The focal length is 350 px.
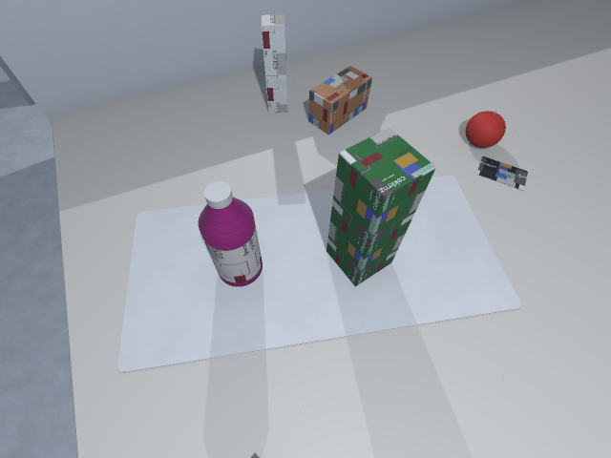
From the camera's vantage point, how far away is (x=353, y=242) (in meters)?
0.461

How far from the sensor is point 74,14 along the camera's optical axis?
0.621m

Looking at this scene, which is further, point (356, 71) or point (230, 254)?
point (356, 71)

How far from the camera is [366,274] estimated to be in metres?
0.514

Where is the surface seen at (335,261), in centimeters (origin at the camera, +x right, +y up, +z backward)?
(4.7, -5.2, -55.1)

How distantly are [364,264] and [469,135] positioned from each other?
1.282ft

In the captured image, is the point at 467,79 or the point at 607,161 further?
the point at 467,79

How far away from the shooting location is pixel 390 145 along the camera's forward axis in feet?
1.276

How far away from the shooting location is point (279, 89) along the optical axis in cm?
70.5

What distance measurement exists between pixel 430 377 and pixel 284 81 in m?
0.575

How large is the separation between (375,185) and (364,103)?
44.9 centimetres

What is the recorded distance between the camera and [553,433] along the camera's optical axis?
42.9cm

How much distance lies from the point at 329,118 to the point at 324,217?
211mm

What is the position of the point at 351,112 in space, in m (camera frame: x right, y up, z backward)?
(0.096, 0.242, -0.727)

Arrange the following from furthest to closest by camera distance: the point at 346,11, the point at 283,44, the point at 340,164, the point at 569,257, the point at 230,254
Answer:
1. the point at 346,11
2. the point at 283,44
3. the point at 569,257
4. the point at 230,254
5. the point at 340,164

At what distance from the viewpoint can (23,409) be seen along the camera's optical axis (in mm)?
1034

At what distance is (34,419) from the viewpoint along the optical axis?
102.0 cm
